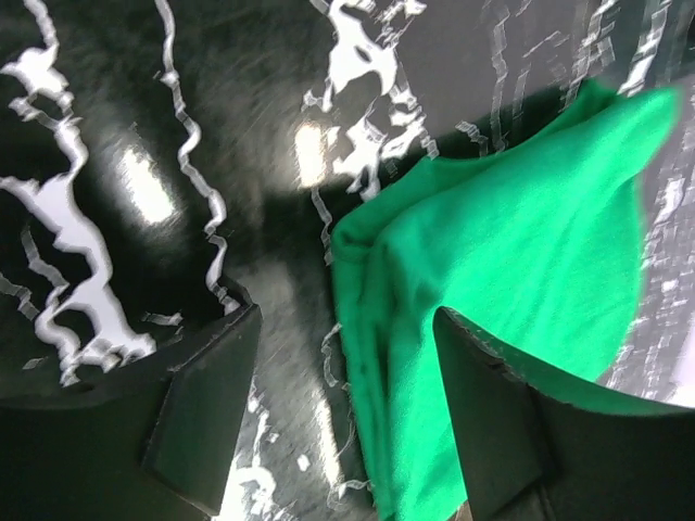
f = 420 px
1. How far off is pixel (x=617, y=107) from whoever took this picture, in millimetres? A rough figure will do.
About 207 millimetres.
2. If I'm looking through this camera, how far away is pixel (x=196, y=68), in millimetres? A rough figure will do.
115 millimetres, roughly.
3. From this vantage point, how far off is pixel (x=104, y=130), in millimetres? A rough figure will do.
The depth is 107 millimetres.
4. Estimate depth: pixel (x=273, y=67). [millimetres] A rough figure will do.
The camera is 127 millimetres from pixel (x=273, y=67).
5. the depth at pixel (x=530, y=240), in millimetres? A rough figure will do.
Close to 188 millimetres.
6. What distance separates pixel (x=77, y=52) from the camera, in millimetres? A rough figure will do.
Estimated at 98 millimetres.
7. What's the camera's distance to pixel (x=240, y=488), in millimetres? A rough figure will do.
Approximately 178 millimetres.
